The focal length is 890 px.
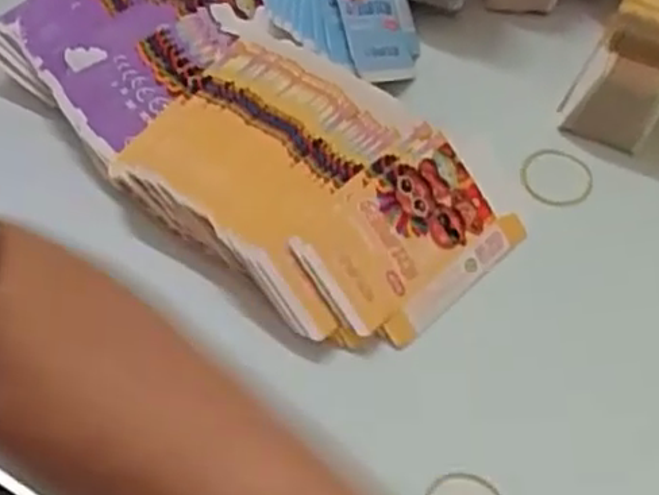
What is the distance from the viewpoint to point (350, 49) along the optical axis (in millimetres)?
574

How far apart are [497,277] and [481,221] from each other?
34 millimetres

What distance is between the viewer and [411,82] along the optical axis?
0.603m

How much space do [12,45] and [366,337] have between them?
0.284 m

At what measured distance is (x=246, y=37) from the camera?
0.566m

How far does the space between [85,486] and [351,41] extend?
0.350m

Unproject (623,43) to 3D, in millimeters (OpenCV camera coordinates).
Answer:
(175, -123, 547)

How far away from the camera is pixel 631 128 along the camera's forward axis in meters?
0.575

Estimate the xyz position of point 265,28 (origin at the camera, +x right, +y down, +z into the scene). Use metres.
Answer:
(-0.041, -0.141, 0.565)

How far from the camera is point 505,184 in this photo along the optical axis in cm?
56.3

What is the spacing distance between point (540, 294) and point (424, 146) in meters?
0.111

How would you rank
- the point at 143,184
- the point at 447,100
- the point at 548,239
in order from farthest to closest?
the point at 447,100, the point at 548,239, the point at 143,184

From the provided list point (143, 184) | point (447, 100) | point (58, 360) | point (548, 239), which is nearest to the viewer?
point (58, 360)

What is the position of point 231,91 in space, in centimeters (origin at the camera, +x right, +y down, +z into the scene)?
(-5.8, -9.3, 52.0)

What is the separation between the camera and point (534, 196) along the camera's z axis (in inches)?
22.27

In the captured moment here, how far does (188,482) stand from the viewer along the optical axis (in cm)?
30.5

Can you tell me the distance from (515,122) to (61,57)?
297 millimetres

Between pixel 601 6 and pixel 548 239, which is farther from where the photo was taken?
pixel 601 6

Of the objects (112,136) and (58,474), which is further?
(112,136)

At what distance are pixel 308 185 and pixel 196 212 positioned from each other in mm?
64

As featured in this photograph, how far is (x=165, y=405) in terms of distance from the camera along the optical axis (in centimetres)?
29.9

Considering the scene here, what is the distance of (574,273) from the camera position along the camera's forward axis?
0.539 m

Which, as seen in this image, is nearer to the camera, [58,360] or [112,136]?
[58,360]
